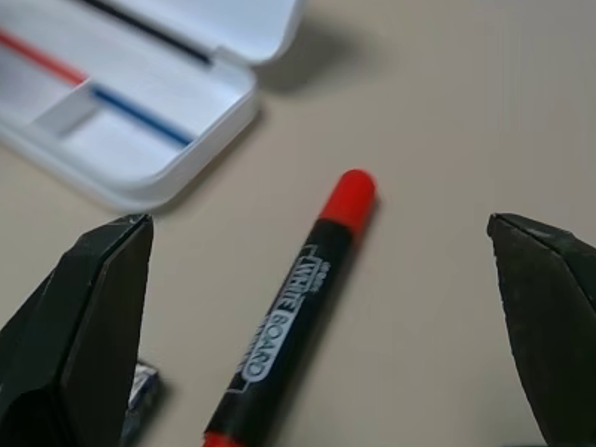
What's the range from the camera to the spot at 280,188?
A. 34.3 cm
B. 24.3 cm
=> B.
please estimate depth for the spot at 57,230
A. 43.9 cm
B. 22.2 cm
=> B.
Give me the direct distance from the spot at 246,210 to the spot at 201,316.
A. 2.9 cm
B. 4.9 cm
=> B.
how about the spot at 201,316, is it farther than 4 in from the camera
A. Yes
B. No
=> A.
